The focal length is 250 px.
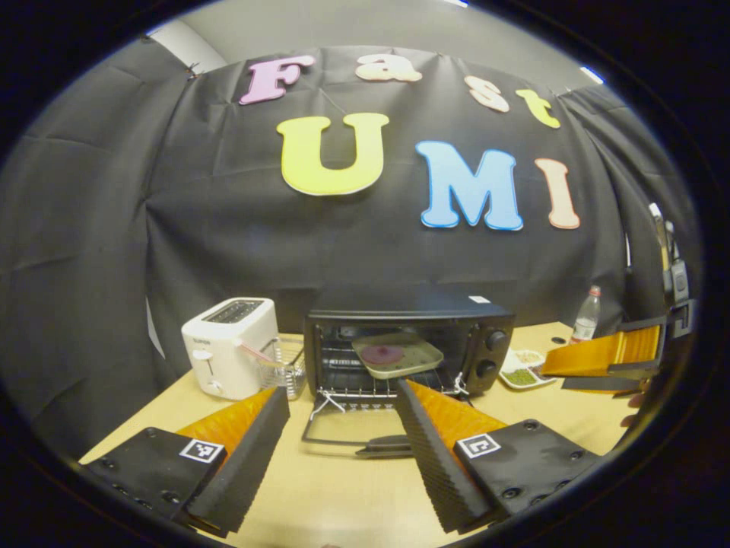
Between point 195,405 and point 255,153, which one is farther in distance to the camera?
point 255,153

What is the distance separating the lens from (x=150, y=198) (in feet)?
1.929

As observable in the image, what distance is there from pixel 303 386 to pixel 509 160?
0.983 meters

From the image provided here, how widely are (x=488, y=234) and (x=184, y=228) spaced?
0.984 meters

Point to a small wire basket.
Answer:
(285,366)

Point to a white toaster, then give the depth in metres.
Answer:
(230, 346), 0.350 metres

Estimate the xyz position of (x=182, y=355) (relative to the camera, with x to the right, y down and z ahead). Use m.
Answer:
(-0.697, 0.361, 0.699)

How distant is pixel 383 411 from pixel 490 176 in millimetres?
799

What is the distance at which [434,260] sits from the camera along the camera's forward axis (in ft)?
2.287

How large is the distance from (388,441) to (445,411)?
0.260 m

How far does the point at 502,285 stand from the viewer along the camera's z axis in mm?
713

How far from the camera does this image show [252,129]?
0.613 m

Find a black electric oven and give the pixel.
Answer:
(410, 346)

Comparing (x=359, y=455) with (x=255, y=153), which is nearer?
(x=359, y=455)

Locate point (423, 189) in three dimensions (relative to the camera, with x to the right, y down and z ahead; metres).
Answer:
(0.177, -0.282, 0.666)

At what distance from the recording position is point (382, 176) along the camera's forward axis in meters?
0.655

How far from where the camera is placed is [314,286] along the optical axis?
0.696 m

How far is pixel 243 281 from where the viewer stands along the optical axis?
68.1cm

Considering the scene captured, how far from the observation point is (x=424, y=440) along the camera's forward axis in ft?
0.258

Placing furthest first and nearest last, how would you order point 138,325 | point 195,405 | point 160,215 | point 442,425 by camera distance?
point 160,215 > point 138,325 > point 195,405 > point 442,425
